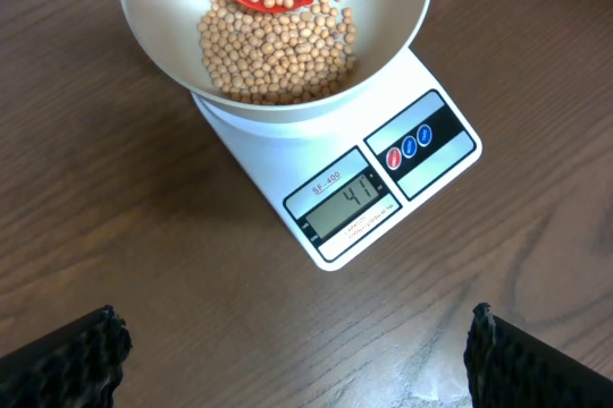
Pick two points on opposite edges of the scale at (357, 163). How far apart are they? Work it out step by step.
Actual span ≈ 15.1 cm
Edges: (259, 187), (422, 64)
Span in pixels = √((422 - 259)² + (187 - 64)²) = 204 px
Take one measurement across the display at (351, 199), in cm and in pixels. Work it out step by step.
Actual span ≈ 5.1 cm
Edges: (313, 227), (372, 184)
Span in pixels = √((372 - 313)² + (227 - 184)²) = 73 px
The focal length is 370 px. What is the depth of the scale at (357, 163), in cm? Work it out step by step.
Depth = focal length · actual span / span in pixels = 370 · 15.1 / 204 = 27.4 cm
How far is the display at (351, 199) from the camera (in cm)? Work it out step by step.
Depth = focal length · actual span / span in pixels = 370 · 5.1 / 73 = 25.8 cm
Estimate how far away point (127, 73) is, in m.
0.289
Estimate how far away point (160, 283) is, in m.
0.263
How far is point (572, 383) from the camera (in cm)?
6.4
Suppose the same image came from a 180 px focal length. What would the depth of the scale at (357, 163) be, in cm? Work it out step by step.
Depth = focal length · actual span / span in pixels = 180 · 15.1 / 204 = 13.3 cm
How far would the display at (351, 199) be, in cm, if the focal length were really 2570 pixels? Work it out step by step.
Depth = focal length · actual span / span in pixels = 2570 · 5.1 / 73 = 179.5 cm
